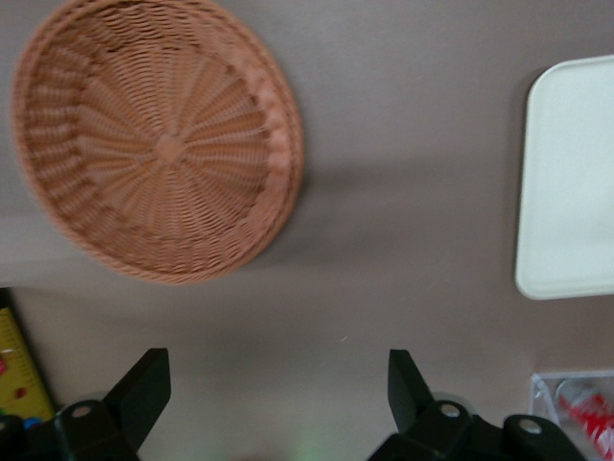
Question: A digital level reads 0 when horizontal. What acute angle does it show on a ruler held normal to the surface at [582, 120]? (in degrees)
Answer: 90

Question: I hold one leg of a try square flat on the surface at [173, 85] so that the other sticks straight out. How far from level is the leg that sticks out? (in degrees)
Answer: 89

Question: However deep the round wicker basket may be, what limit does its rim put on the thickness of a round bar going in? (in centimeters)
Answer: 27.4

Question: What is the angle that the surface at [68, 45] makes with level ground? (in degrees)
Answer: 57

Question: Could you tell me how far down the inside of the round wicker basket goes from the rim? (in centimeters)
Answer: 4.4

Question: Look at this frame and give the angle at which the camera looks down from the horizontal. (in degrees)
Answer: 70

